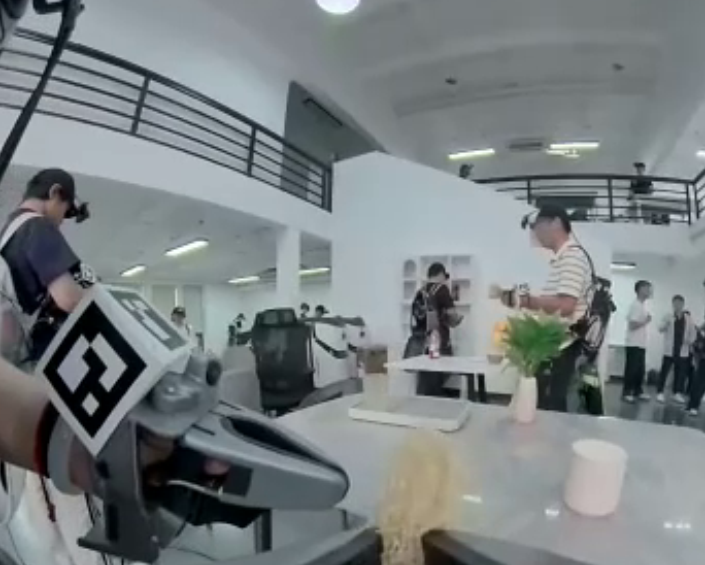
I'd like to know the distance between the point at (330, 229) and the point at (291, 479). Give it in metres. ~4.77 metres
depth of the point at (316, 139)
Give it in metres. Around 5.31 metres.
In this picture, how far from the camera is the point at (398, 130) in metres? 6.30 metres, roughly.
